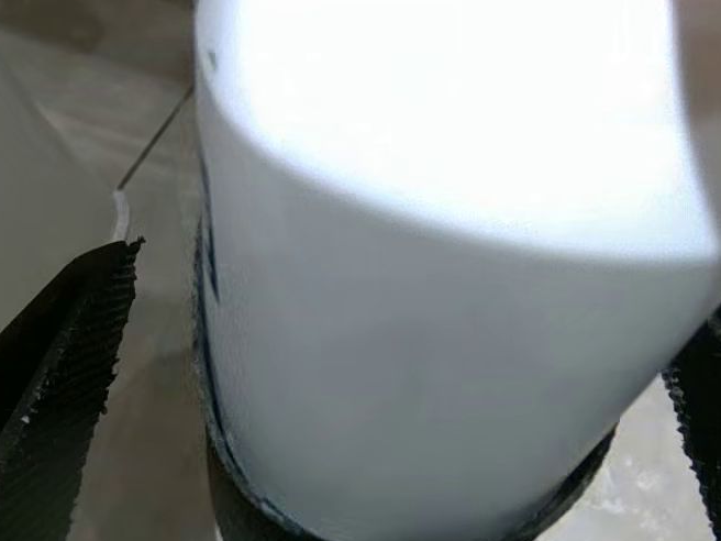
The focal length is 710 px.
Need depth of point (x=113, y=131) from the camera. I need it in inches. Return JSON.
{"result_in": 13.6}
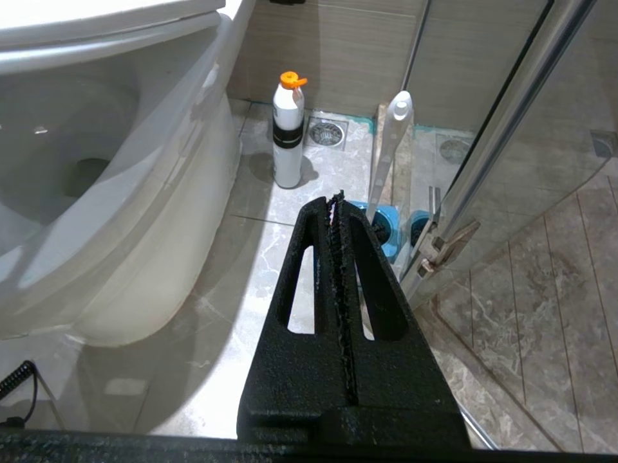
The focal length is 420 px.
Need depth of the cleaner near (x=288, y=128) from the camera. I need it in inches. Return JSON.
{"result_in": 30.8}
